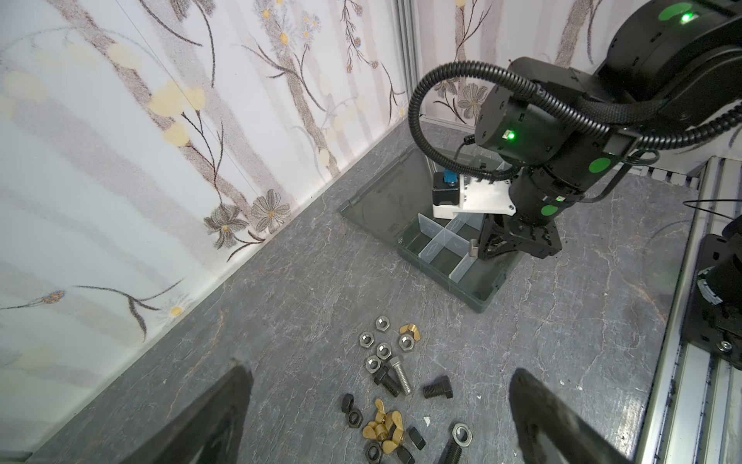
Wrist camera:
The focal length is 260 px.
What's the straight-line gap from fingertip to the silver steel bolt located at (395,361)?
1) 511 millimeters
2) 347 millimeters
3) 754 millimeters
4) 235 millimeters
2

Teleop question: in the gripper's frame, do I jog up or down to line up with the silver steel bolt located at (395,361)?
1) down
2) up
1

